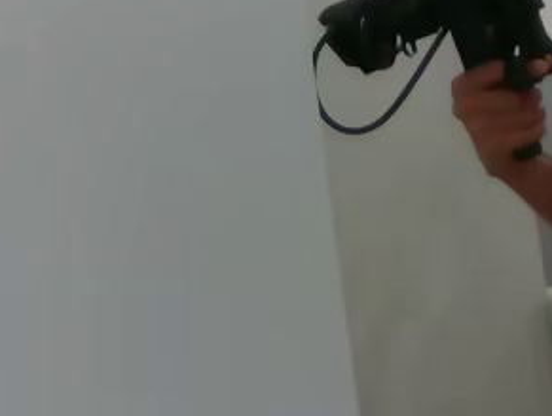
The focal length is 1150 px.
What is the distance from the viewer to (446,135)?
1882 millimetres

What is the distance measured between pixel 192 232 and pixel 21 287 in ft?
0.376

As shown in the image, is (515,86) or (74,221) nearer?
(74,221)

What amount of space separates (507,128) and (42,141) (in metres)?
0.384

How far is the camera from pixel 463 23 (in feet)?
2.928

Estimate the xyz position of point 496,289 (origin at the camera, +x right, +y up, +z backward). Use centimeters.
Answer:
(35.6, -13.3, -187.5)

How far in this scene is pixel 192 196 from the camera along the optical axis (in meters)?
0.749

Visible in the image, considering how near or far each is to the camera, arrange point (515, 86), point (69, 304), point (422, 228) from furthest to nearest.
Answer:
point (422, 228) > point (515, 86) > point (69, 304)

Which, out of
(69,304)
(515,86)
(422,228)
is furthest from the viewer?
(422,228)

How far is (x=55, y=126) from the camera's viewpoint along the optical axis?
743 millimetres

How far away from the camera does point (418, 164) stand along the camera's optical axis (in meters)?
1.875

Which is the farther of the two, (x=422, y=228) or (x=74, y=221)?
(x=422, y=228)

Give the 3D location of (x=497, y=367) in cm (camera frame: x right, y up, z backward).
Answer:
(35.9, -25.8, -186.7)

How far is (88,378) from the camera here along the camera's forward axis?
0.736 metres

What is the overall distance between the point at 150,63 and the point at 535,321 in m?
1.265

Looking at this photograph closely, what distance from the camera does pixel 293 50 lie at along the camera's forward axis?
2.495ft

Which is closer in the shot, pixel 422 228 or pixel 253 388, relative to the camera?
pixel 253 388

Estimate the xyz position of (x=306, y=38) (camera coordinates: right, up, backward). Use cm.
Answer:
(2.0, 11.0, -76.1)

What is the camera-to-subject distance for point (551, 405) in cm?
187.3

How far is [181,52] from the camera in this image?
0.753 metres

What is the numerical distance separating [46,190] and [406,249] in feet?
3.882

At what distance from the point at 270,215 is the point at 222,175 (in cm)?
4.0

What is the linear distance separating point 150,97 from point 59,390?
0.197 metres
